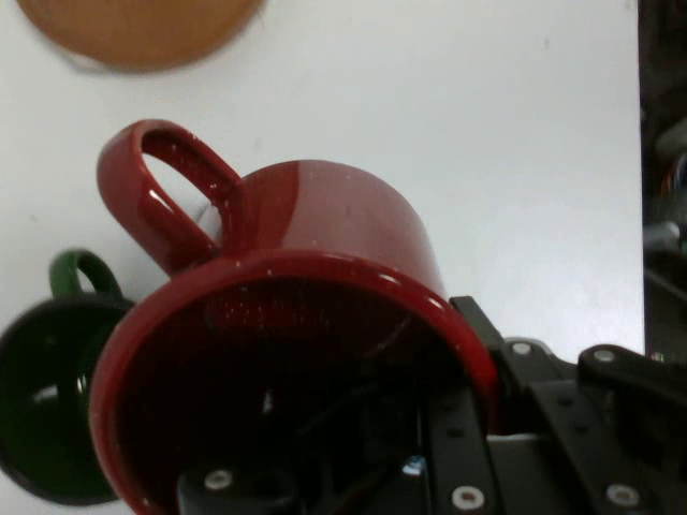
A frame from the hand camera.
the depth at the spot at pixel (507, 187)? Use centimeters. I'd say 36 cm.
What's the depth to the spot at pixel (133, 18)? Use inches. Estimated at 14 in.
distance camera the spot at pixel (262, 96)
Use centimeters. About 36 cm from the camera.
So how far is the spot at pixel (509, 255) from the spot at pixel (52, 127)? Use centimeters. About 26 cm, straight-line.
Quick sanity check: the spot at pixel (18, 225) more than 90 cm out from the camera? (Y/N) N
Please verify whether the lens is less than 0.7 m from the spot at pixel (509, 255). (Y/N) Y
